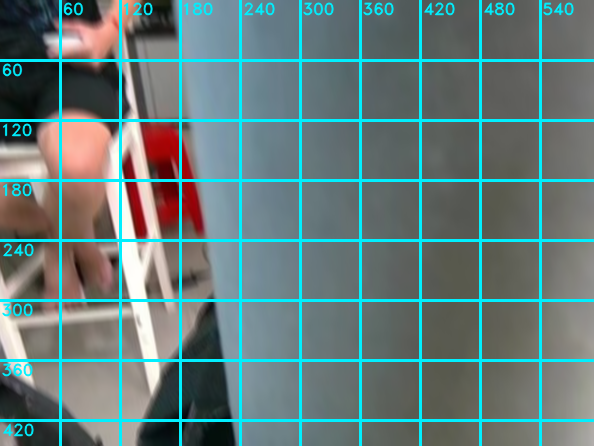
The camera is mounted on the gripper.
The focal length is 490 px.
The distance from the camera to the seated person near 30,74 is 39.8 inches.
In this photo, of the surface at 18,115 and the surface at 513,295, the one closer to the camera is the surface at 513,295.
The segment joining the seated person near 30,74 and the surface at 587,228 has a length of 46.0 inches.
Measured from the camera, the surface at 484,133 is 1.6 inches away.
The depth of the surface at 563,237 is 1.7 inches.
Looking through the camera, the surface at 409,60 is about 1.6 inches away.
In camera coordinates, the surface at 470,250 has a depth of 1.8 inches.
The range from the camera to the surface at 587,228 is 1.7 inches.
